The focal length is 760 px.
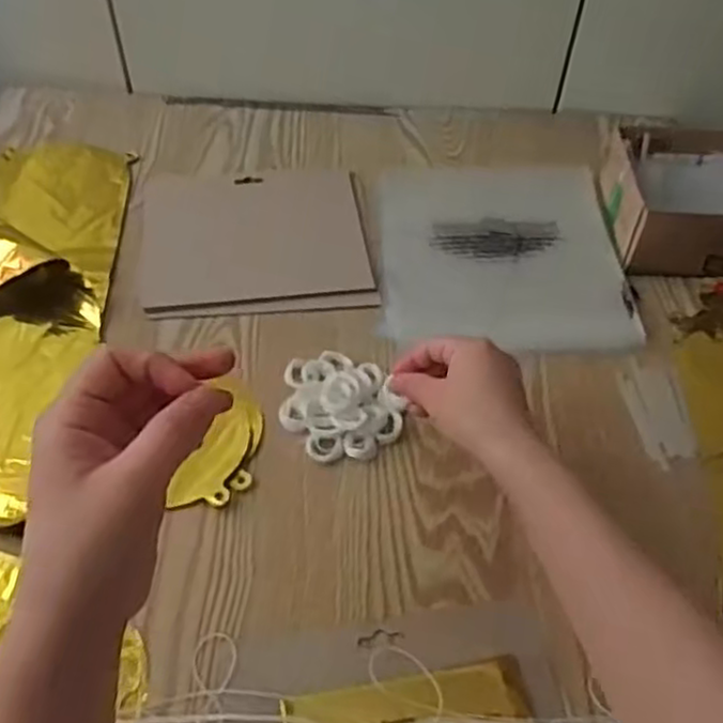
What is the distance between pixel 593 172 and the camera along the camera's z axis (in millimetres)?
745

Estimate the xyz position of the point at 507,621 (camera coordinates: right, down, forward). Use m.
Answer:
(0.091, 0.163, 0.475)

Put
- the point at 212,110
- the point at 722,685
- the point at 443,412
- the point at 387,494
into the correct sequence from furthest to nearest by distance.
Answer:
1. the point at 212,110
2. the point at 387,494
3. the point at 443,412
4. the point at 722,685

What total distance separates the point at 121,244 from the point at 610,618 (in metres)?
0.501

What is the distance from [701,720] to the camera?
1.118 ft

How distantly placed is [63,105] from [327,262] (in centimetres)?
36.2

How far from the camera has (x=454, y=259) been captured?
26.56 inches

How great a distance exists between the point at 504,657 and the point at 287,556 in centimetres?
14.9

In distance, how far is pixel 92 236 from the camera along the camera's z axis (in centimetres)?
66.9

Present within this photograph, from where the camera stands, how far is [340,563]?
0.497 m

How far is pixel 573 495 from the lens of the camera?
0.417 metres

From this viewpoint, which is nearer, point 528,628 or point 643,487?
point 528,628

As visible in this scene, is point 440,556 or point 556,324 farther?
point 556,324

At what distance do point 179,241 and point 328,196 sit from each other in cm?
14.7

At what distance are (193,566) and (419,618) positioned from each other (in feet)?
0.486

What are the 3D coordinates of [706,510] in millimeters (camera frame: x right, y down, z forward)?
(235, 102, 517)

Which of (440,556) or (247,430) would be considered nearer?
(440,556)

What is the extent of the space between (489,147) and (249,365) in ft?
1.191

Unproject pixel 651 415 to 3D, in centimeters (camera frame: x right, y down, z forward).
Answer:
(22.0, 4.1, 57.6)

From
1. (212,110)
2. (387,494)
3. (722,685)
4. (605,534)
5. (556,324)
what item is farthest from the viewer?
(212,110)

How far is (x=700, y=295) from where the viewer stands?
2.152ft

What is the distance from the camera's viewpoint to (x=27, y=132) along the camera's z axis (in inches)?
30.08

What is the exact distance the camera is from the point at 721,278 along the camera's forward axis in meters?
0.665
